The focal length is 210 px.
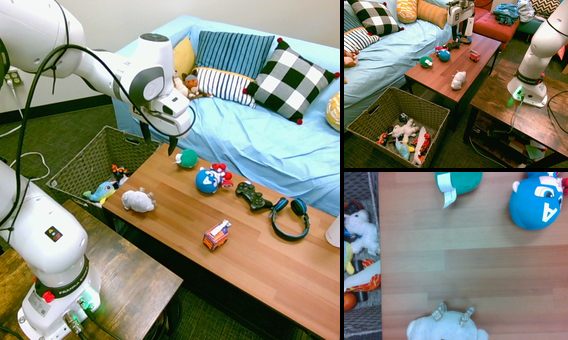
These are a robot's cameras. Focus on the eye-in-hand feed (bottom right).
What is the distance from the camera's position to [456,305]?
1.394ft

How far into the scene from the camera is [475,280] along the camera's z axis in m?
0.43

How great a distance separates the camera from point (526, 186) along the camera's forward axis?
36.3 cm

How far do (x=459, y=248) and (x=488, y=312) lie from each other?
14.0 cm

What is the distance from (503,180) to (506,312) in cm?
26.5

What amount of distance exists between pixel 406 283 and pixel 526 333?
25.6cm

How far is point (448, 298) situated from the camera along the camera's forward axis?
1.399 feet

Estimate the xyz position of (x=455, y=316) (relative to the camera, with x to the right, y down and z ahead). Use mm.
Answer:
(-2, 108, 366)

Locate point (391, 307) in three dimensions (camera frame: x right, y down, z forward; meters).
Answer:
(-0.132, 0.109, 0.432)

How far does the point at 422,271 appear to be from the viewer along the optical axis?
432 millimetres

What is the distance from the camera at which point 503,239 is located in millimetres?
428

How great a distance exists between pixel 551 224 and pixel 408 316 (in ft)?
1.11

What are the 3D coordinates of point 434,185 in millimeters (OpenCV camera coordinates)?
(-45, -141, 441)

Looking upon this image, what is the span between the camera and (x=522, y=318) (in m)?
0.42

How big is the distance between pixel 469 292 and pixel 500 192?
0.21m

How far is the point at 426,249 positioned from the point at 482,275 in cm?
12.6

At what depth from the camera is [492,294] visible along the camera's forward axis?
424 millimetres

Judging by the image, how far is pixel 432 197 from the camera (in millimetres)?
439
